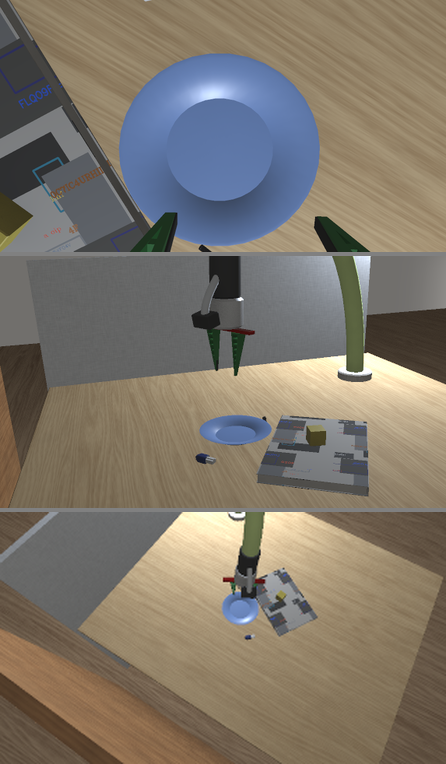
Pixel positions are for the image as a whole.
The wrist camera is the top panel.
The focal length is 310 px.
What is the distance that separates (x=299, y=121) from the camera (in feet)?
0.721

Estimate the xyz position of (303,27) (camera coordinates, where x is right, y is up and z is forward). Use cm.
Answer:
(5.7, 7.0, 22.0)

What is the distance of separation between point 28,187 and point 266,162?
6.79 inches

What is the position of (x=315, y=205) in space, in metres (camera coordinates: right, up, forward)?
(0.073, -0.063, 0.247)

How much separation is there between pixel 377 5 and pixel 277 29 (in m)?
0.071

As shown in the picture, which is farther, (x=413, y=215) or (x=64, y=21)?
(x=413, y=215)

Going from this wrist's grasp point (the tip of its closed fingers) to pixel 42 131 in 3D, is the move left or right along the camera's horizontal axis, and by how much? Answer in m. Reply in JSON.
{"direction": "left", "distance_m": 0.132}

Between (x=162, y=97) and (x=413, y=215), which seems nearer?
(x=162, y=97)

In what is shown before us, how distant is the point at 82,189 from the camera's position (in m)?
0.224

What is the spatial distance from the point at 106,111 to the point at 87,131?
2.1 centimetres

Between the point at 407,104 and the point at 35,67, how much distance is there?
0.263 metres

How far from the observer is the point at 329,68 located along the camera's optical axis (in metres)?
0.226

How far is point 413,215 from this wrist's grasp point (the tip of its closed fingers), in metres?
0.209

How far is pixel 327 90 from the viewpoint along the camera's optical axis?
0.229m

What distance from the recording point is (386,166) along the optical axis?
0.241 metres

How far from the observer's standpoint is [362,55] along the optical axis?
0.224m

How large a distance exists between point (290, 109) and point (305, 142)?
0.089ft

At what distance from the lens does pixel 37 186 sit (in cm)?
22.3

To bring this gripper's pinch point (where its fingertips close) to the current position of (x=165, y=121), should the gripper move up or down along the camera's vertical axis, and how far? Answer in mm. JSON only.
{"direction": "up", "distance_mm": 35}

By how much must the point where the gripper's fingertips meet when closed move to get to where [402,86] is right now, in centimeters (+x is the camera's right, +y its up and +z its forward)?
(12.4, 6.1, 12.4)

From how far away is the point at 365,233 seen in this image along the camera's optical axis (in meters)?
0.252

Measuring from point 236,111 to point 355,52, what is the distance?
95 millimetres

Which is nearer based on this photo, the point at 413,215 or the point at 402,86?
the point at 402,86

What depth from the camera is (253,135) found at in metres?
0.231

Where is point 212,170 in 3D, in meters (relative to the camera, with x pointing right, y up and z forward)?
(-0.008, -0.033, 0.235)
